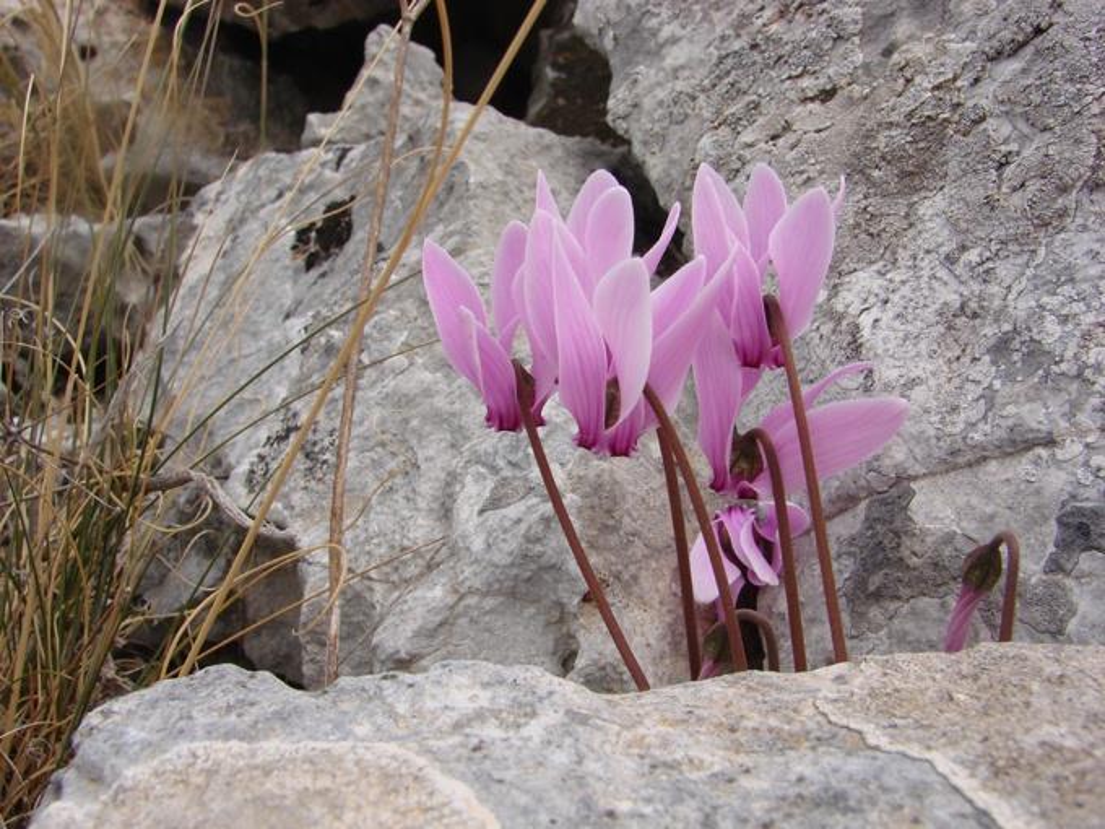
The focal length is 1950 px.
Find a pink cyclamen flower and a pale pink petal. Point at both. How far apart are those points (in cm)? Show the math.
Pink cyclamen flower: at (606, 314), depth ≈ 21.9 cm
Pale pink petal: at (579, 353), depth ≈ 22.2 cm
Offset across the image ≈ 0.5 cm
Depth offset = 22.2 - 21.9 = 0.3 cm
Straight-line distance = √(offset across the image² + depth offset²) = √(0.5² + 0.3²) = 0.6 cm
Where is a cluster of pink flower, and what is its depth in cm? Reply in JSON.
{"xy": [663, 343], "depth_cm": 22.4}
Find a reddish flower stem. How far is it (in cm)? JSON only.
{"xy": [810, 478], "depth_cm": 22.9}
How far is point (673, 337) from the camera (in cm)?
22.4
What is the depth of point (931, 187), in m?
0.284
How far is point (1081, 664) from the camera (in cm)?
20.0
